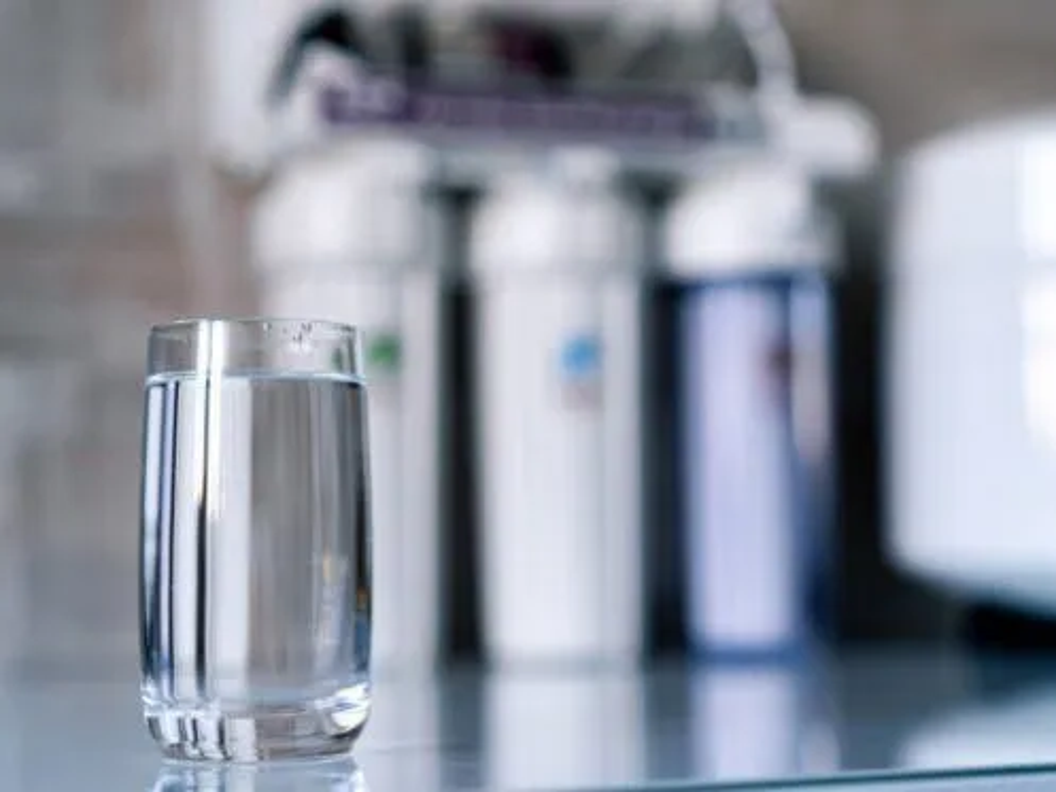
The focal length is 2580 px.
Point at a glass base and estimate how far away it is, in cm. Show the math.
Location: (258, 731)
Opposite edges: (151, 735), (362, 729)
Size in the image = √((362 − 151)² + (735 − 729)²) = 211 px
Actual size ≈ 5.9 cm
Distance = focal length × actual size / size in the image = 2580 × 5.9 / 211 = 72.1 cm
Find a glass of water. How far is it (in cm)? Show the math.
Location: (256, 540)
Opposite edges: (256, 319), (256, 756)
Size in the image = 756 − 319 = 437 px
Actual size ≈ 12.6 cm
Distance = focal length × actual size / size in the image = 2580 × 12.6 / 437 = 74.4 cm
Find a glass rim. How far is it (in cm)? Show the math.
Location: (256, 347)
Opposite edges: (147, 347), (362, 349)
Size in the image = √((362 − 147)² + (349 − 347)²) = 215 px
Actual size ≈ 6.2 cm
Distance = focal length × actual size / size in the image = 2580 × 6.2 / 215 = 74.4 cm
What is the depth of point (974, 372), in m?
0.988
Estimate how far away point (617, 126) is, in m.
1.023
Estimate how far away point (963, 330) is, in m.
0.996
